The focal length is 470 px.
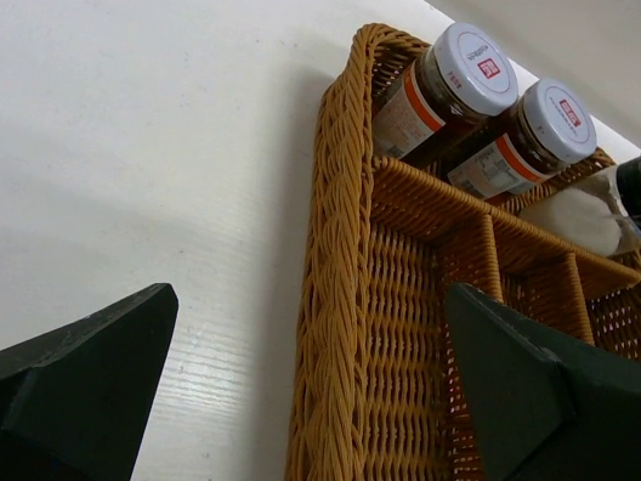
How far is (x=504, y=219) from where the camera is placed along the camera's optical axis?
0.306 metres

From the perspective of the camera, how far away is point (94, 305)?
220 mm

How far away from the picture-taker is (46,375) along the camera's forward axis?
8.3 cm

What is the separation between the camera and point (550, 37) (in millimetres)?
566

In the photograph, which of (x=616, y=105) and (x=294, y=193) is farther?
(x=616, y=105)

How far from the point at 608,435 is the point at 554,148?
0.283 meters

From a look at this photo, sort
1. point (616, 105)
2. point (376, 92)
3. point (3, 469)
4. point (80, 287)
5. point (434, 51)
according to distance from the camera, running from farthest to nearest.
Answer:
point (616, 105) > point (376, 92) > point (434, 51) > point (80, 287) > point (3, 469)

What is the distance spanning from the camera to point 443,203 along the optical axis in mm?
293

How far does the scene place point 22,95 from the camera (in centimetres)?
24.3

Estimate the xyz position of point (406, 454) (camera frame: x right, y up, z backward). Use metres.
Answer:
(0.048, -0.119, -0.262)

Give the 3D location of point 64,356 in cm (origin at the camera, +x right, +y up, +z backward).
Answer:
(-4.8, -2.2, -8.9)

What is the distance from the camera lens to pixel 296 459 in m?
0.225

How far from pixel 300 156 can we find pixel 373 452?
0.190 m

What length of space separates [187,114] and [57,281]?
12.7 cm

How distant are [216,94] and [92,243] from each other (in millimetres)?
131

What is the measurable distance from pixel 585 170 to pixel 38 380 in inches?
18.45

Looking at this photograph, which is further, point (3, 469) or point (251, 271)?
point (251, 271)

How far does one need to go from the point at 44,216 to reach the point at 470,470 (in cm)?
25.6

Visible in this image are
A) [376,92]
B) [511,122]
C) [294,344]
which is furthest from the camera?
[376,92]

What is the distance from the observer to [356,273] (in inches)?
8.84

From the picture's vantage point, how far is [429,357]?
295 mm

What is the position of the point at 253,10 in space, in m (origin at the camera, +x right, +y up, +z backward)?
(-0.051, 0.175, -0.359)
